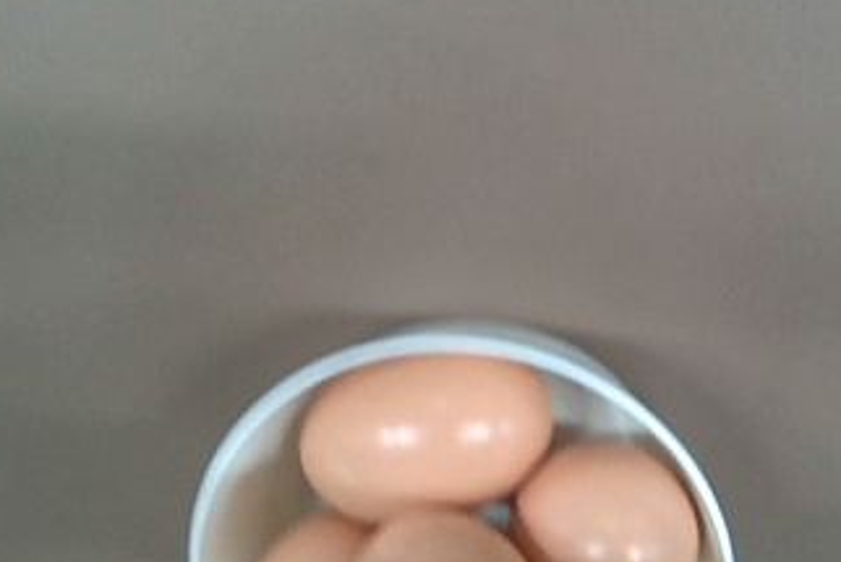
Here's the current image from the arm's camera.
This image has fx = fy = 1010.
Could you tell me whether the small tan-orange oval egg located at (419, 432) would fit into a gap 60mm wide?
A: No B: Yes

B

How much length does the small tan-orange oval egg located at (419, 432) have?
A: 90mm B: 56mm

B

